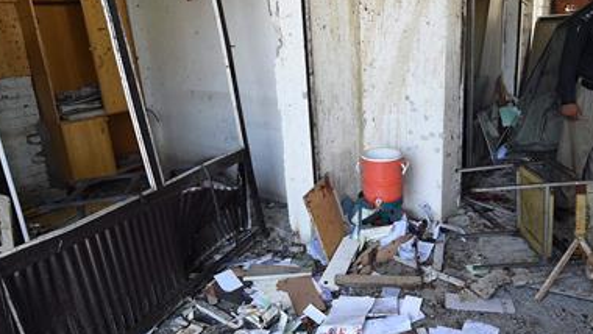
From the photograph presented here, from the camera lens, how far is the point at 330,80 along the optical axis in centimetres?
266

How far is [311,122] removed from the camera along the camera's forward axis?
8.50ft

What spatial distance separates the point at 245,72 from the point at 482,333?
2.55 metres

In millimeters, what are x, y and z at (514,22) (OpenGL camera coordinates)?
(2494, 1649, -4257)

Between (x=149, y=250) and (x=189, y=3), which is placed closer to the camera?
(x=149, y=250)

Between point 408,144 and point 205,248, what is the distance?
1498 millimetres

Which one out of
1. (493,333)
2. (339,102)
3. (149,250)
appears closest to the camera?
(493,333)

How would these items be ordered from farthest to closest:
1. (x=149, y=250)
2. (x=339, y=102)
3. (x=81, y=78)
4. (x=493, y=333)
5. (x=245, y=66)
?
(x=81, y=78)
(x=245, y=66)
(x=339, y=102)
(x=149, y=250)
(x=493, y=333)

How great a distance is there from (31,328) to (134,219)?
0.56 metres

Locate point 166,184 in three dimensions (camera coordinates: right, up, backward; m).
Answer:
(-0.66, -0.08, -2.33)

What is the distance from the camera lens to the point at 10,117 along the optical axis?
369 centimetres

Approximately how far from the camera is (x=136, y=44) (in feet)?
13.6

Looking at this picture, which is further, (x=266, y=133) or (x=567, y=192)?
(x=266, y=133)

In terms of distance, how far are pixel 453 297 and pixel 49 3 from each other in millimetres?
4000

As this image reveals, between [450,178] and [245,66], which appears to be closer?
[450,178]

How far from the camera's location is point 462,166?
3.20 m

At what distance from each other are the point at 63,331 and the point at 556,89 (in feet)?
11.1

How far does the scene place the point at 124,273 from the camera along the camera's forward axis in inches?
84.7

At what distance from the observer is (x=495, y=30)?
381cm

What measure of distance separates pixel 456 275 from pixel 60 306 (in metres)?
1.94

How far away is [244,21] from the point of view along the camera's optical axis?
3.30 metres

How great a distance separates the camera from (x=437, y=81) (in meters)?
2.59

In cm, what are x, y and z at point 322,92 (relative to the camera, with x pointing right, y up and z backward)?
(18, 48, -262)
